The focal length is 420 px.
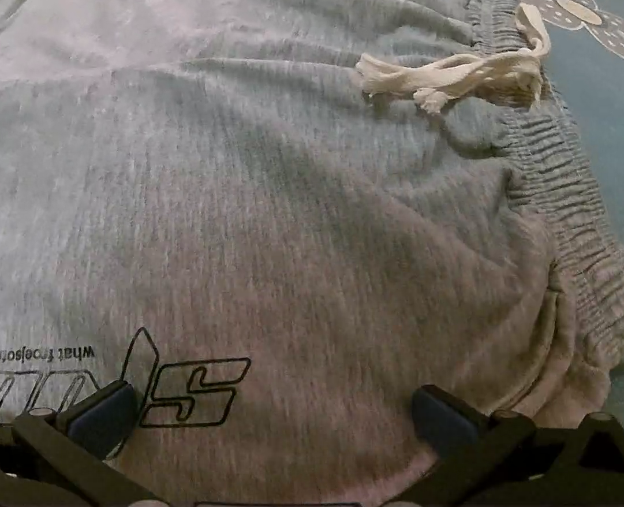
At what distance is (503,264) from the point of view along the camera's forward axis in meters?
0.153

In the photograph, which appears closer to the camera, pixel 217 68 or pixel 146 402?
pixel 146 402

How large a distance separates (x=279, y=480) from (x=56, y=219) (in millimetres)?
139

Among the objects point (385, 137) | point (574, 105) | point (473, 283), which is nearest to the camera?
point (473, 283)

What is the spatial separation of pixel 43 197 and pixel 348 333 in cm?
14.6

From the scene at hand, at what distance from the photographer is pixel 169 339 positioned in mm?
139

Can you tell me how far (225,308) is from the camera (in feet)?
0.475

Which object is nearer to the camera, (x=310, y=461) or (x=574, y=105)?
(x=310, y=461)

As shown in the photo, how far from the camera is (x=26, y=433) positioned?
0.066 meters

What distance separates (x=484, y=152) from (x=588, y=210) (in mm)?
55

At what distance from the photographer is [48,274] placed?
0.149 meters

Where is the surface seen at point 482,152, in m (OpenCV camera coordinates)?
(0.076, -0.046, 0.176)

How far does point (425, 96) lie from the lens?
17.9 centimetres

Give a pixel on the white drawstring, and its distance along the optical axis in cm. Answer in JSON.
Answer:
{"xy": [453, 76], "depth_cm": 17.7}

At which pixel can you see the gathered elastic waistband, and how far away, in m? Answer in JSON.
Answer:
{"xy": [574, 215], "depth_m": 0.162}

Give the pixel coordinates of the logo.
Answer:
[89,388]

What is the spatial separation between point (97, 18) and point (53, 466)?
284 mm

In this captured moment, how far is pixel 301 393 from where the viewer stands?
13.1cm

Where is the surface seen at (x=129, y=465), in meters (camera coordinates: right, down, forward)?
(-0.060, 0.070, 0.120)

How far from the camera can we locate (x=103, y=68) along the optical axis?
8.07 inches
